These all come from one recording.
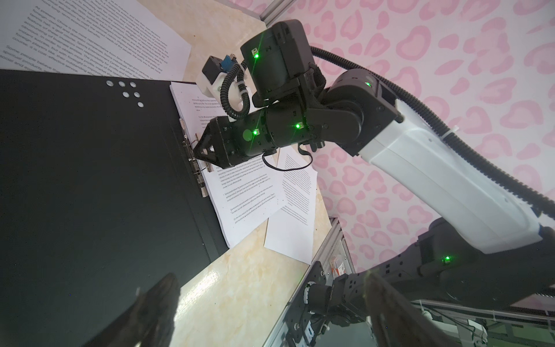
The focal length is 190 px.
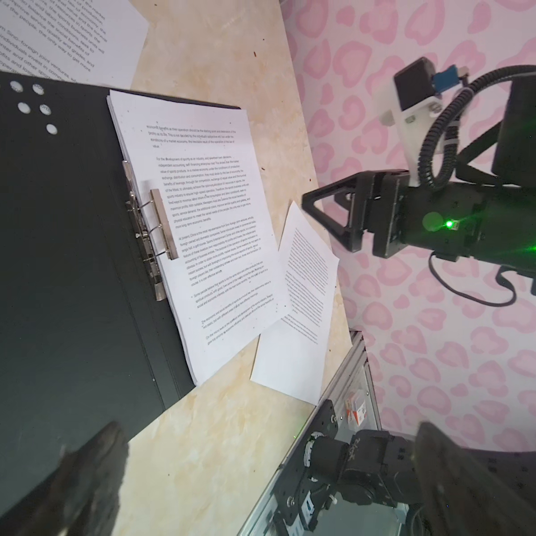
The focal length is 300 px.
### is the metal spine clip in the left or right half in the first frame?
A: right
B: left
B

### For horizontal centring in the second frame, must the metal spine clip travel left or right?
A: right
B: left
A

